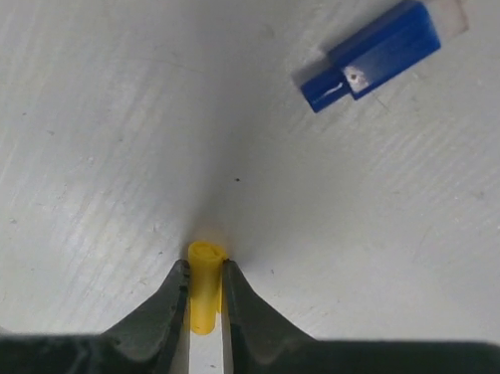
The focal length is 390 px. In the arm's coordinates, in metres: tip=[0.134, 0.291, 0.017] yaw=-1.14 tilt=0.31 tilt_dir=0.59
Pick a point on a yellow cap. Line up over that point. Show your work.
Yellow cap: at (206, 257)
Going straight down, the gripper lands at: (208, 270)
Offset right in the picture: about 0.001 m
Offset up in the picture: about 0.011 m
Picture right, in the arm's axes = (cos(yaw), sin(yaw)) = (cos(-1.14), sin(-1.14)) = (0.418, -0.909)
Picture up, in the arm's axes = (-sin(yaw), cos(yaw)) = (0.909, 0.418)
Move = offset right * picture right + offset up * picture up = 0.001 * (0.418, -0.909) + 0.011 * (0.909, 0.418) = (0.010, 0.004) m
Target = tip + move = (0.134, 0.291) + (0.010, 0.004) = (0.144, 0.295) m
Distance to move = sqrt(0.010^2 + 0.004^2) = 0.011 m
Lined up before the move (within 0.02 m)? 0.011 < 0.02, so yes
